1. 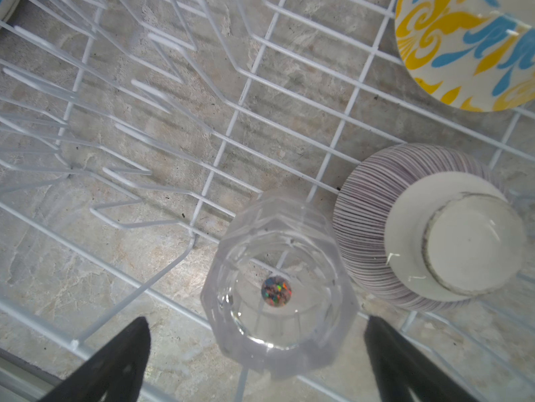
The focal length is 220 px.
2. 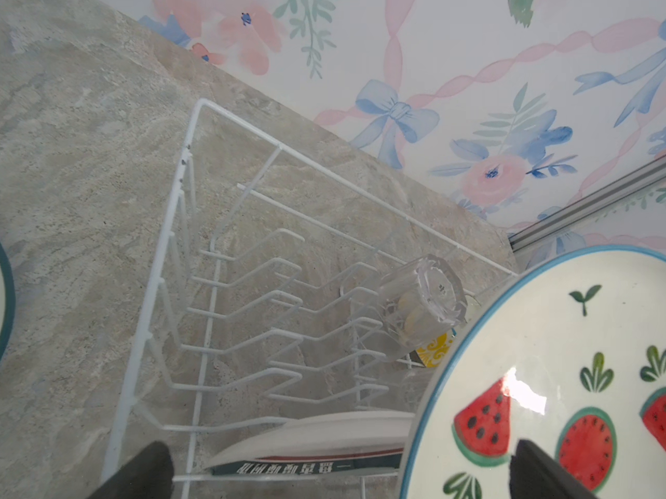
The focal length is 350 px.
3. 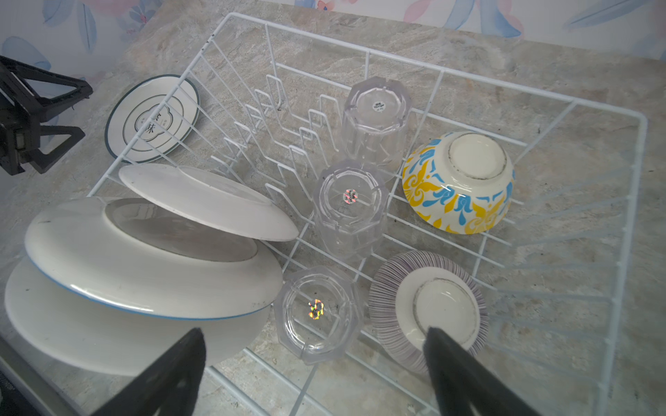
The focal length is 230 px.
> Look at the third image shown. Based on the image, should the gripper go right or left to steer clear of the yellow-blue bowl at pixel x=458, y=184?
left
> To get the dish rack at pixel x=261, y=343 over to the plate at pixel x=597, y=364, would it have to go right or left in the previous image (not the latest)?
right
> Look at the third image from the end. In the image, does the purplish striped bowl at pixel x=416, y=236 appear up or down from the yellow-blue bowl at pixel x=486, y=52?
down
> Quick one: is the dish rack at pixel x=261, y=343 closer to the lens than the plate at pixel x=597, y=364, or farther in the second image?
farther
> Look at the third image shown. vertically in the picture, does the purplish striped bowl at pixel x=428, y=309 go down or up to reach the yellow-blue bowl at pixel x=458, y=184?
up
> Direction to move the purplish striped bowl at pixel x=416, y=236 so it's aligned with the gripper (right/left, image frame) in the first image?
left
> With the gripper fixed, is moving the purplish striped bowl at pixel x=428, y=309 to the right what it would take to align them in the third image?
No.
